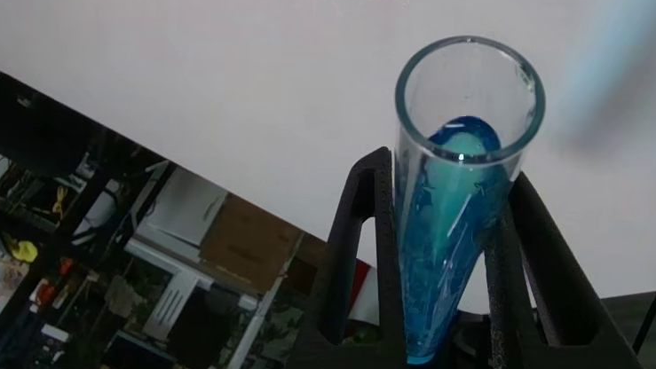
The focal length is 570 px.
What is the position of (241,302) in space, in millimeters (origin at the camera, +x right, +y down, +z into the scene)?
(-402, 564, 2801)

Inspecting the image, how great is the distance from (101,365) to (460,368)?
149.9cm

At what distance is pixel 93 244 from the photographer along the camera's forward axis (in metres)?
1.973

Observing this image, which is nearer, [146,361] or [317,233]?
[317,233]

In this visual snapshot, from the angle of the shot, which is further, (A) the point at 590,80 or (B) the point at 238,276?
(B) the point at 238,276

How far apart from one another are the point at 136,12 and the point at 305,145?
0.112 m

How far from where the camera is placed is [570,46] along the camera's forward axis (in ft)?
0.595

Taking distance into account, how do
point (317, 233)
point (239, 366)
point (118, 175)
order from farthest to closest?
point (239, 366) > point (118, 175) > point (317, 233)

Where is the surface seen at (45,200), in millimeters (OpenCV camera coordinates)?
(-1122, 63, 2425)

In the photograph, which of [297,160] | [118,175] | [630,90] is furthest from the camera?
[118,175]

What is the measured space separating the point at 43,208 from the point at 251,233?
2.691ft

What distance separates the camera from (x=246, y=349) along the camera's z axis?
274.4 cm

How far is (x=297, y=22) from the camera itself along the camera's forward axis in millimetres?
240

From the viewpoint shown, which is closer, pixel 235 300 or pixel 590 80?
pixel 590 80

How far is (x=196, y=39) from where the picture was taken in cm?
29.0

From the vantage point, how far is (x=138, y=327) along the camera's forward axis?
8.596ft

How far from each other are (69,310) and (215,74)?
231.1 centimetres

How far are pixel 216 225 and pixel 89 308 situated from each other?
0.676 m

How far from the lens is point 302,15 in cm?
23.5

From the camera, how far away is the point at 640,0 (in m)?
0.154

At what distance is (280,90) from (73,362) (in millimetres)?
2448

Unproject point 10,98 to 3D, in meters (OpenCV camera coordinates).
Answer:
(-0.845, -0.230, 1.631)

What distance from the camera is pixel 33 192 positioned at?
2418 mm
